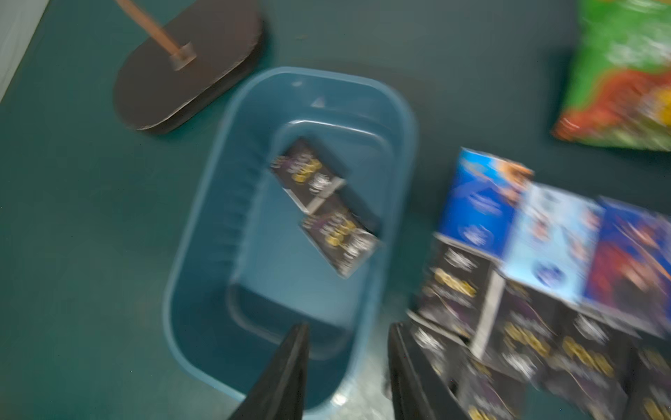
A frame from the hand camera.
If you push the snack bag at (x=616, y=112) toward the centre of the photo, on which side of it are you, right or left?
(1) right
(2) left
1
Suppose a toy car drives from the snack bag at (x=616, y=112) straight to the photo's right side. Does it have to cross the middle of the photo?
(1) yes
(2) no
2
